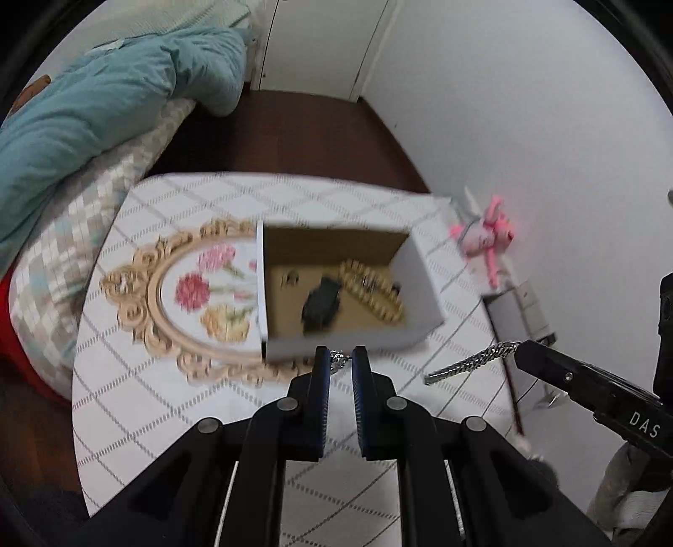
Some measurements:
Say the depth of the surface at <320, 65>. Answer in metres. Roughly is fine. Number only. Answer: 1.51
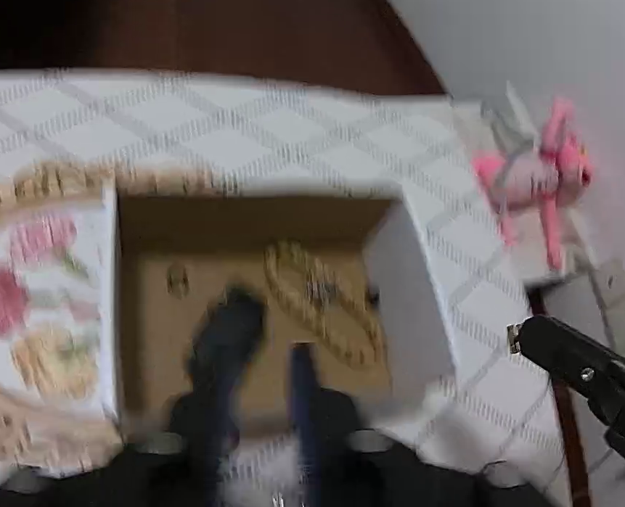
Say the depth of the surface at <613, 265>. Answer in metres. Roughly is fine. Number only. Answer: 0.72
